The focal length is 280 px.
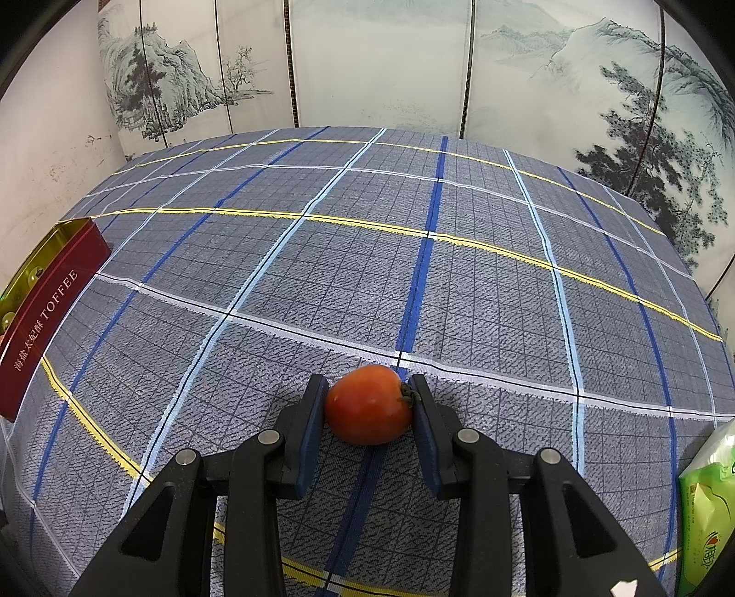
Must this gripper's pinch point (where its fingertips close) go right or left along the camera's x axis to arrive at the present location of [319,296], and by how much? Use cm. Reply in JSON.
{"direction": "left", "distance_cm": 2.8}

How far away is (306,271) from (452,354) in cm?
10.4

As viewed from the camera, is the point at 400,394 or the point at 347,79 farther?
the point at 347,79

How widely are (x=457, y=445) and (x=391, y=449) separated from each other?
4.5cm

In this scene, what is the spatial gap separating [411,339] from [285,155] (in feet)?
1.052

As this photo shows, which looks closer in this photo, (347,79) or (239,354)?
(239,354)

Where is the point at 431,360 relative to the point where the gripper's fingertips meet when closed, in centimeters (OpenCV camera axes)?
(3.2, -1.2, 0.8)

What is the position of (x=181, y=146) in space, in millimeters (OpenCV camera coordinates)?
(-438, -395, 482)

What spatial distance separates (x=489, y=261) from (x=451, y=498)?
16.3cm

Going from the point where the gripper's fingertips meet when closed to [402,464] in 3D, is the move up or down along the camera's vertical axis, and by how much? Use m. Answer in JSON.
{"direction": "down", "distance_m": 0.027}

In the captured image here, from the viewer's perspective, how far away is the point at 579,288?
17.0 centimetres

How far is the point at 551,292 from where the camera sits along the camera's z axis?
0.548 feet

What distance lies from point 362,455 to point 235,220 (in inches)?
8.57

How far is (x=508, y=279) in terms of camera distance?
0.570 ft

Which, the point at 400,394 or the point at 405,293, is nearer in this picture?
the point at 400,394

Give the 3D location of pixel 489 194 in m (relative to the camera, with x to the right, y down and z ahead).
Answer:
(0.129, -0.122, 0.255)

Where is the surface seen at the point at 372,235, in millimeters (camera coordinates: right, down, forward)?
(6, -56, 203)

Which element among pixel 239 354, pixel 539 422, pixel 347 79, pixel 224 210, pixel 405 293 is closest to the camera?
pixel 539 422

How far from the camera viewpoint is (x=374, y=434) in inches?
3.68

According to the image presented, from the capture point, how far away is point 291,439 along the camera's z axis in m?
0.077

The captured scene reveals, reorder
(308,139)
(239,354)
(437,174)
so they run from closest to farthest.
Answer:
1. (239,354)
2. (437,174)
3. (308,139)

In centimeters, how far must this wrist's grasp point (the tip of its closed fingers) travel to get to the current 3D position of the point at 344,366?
1.6

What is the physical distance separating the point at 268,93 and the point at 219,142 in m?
0.476

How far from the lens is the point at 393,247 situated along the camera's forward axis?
0.193 metres

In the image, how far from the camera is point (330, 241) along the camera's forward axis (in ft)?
0.651

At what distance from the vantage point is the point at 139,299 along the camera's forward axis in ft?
0.547

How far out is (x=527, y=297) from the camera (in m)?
0.164
